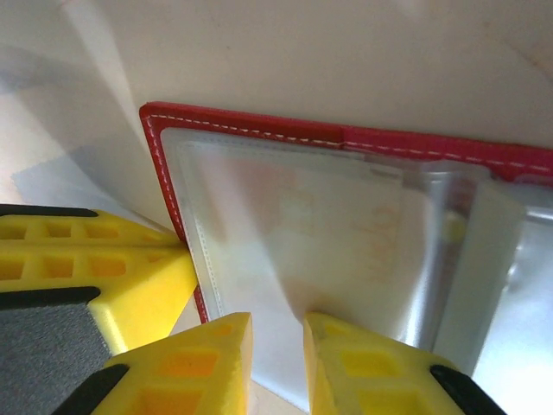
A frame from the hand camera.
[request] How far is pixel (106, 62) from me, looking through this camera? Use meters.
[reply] 0.093
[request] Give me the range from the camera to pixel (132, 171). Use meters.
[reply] 0.114
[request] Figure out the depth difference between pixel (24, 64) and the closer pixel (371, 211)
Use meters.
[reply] 0.049
